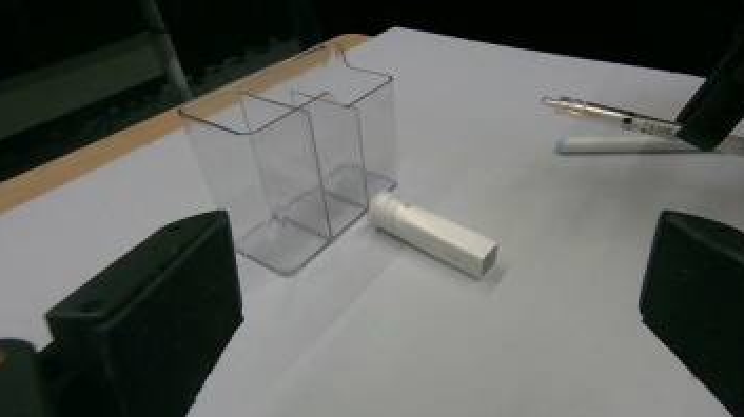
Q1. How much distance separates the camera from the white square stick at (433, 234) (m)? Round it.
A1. That's 0.29m.

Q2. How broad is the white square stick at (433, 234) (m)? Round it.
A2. About 0.02m, judging by the image.

